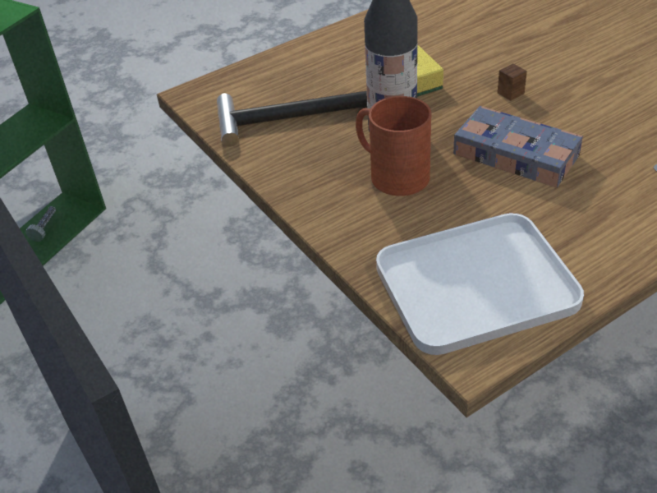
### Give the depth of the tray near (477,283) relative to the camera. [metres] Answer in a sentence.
Its depth is about 1.04 m.

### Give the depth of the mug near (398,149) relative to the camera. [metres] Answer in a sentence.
Its depth is about 1.12 m.

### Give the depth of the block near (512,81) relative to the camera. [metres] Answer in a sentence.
Its depth is about 1.30 m.

